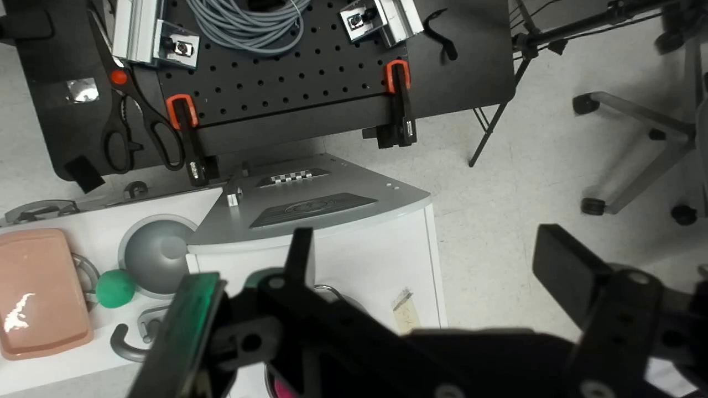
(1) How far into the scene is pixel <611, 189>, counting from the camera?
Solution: Approximately 1.401 m
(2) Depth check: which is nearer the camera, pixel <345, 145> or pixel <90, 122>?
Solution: Pixel <90, 122>
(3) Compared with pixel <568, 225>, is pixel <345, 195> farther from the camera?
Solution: No
